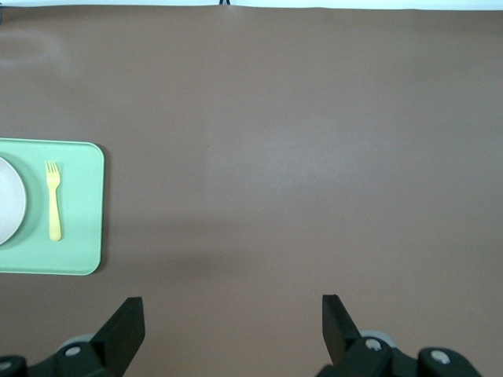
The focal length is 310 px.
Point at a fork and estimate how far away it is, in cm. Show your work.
Pixel: (53, 178)
Edge pixels: (52, 161), (56, 241)
Apparent size = sqrt((56 - 52)^2 + (241 - 161)^2) = 80 px
Actual size: about 16.0 cm
Distance from the camera = focal length * actual size / apparent size = 310 * 16.0 / 80 = 62.0 cm
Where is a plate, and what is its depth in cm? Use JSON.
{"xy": [12, 192], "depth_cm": 60.0}
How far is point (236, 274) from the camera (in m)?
0.623
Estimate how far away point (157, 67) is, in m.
0.610
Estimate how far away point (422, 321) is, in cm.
63.6
